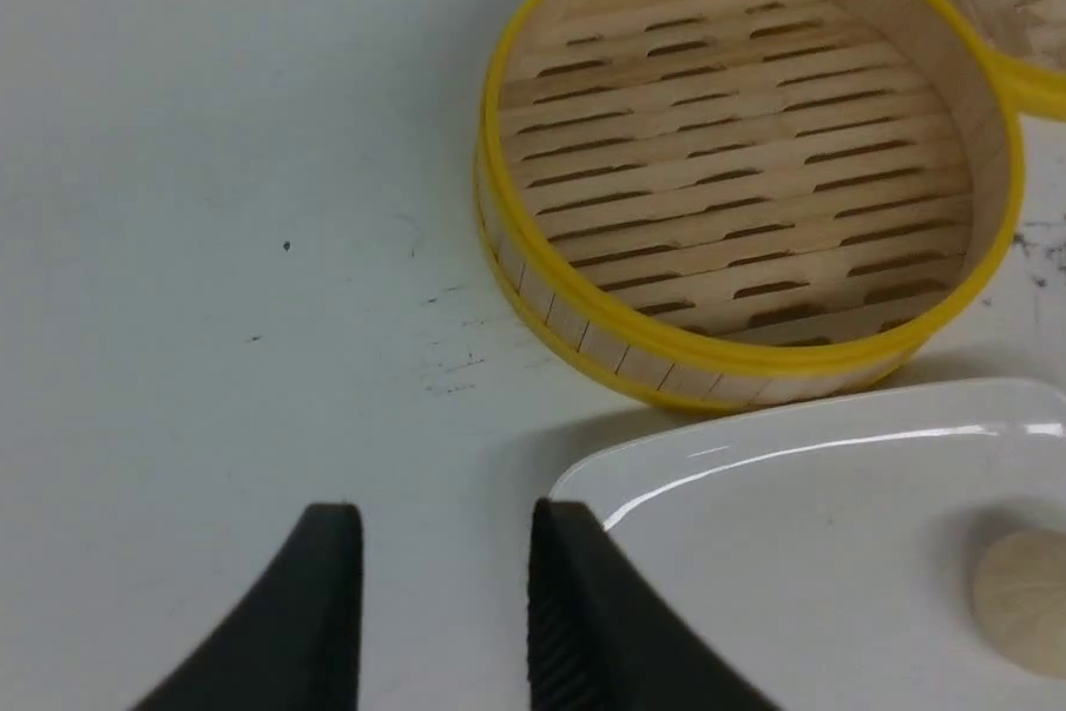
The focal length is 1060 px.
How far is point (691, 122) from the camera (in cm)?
49.3
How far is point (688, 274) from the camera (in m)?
0.46
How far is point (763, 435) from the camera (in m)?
0.44
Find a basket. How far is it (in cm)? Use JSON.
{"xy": [749, 160], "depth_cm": 48.3}
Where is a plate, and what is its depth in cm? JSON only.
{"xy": [807, 518], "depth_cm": 43.4}
